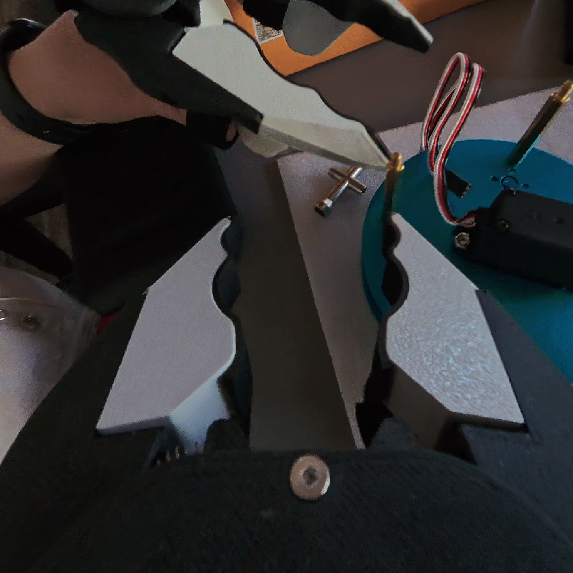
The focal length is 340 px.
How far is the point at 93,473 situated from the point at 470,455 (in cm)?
6.2

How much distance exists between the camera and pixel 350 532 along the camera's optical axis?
0.05 metres

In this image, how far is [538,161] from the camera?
15.0 centimetres

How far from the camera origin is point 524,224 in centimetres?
11.3

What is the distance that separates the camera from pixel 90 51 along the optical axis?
15.6 centimetres

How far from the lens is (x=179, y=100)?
12.3 cm

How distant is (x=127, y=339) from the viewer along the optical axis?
0.08 m

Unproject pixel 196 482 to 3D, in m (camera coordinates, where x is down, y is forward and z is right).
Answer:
(0.028, 0.055, -0.013)

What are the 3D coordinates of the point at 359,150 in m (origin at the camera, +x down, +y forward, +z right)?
(-0.061, 0.138, 0.033)

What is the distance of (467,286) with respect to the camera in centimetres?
8.9

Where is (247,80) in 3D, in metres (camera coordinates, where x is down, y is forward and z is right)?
(-0.082, 0.123, -0.015)

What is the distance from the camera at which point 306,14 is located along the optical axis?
6.04 inches

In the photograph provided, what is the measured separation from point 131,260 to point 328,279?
11.4cm

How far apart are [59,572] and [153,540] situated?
0.035ft

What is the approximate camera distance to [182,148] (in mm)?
217
